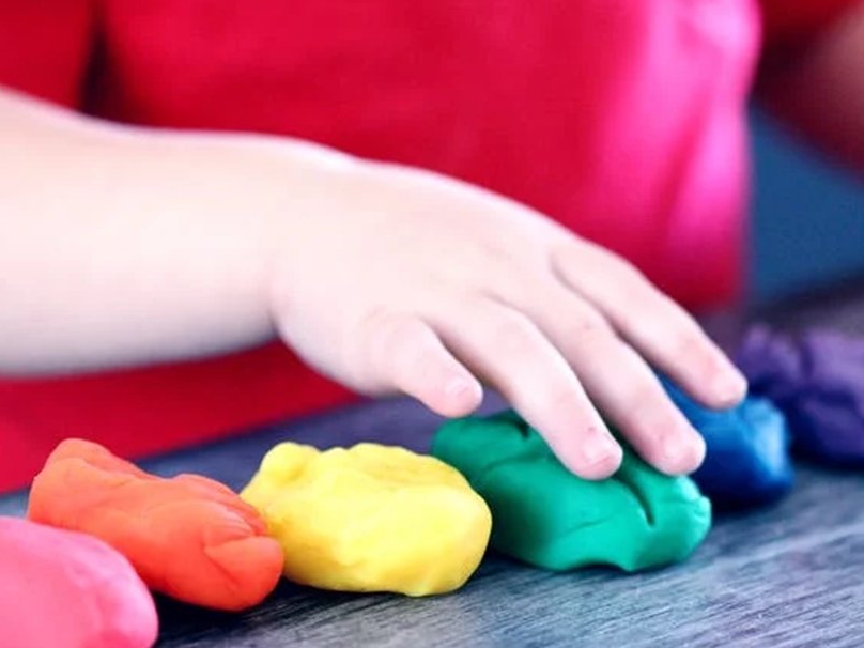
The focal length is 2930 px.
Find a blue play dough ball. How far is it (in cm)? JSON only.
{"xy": [740, 450], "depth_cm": 68.2}
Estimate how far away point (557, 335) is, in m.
0.69
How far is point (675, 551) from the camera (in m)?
0.66
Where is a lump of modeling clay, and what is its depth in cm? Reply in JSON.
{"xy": [5, 599], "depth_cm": 60.1}
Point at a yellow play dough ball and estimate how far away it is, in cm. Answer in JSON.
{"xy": [370, 520], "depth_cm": 63.5}
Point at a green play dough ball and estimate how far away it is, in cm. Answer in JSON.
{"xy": [571, 502], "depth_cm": 65.4}
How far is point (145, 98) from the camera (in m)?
0.85
